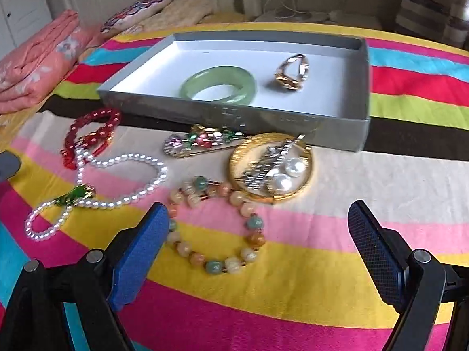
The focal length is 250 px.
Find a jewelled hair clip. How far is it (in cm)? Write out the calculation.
Location: (201, 142)
Edges: (163, 147), (234, 132)
Span in the image = √((234 − 163)² + (147 − 132)²) = 73 px
Actual span ≈ 6.1 cm
Depth = focal length × actual span / span in the image = 250 × 6.1 / 73 = 20.9 cm
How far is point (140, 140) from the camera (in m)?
0.22
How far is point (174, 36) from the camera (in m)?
0.36
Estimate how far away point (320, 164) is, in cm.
18.0
